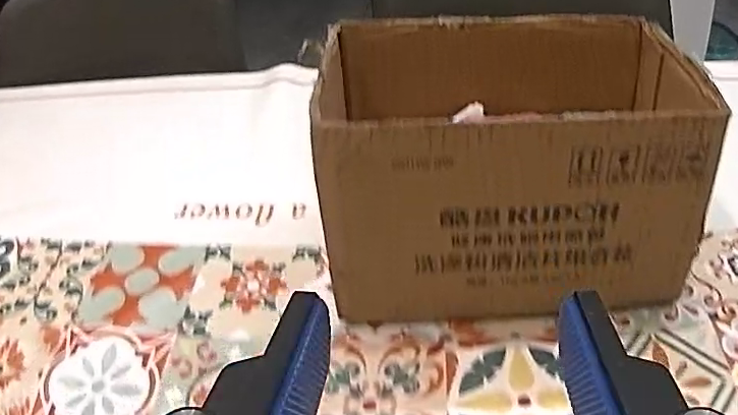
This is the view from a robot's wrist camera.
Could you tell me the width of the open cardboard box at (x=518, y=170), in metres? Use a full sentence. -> In reality, the open cardboard box at (x=518, y=170) is 0.224 metres wide.
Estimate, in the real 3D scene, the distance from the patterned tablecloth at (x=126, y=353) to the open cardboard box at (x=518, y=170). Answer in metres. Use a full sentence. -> The real-world distance between the patterned tablecloth at (x=126, y=353) and the open cardboard box at (x=518, y=170) is approximately 0.288 metres.
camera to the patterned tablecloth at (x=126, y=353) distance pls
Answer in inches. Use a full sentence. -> The patterned tablecloth at (x=126, y=353) has a depth from the camera of 14.6 inches.
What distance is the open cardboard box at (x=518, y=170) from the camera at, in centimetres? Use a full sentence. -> In camera coordinates, the open cardboard box at (x=518, y=170) has a depth of 33.0 centimetres.
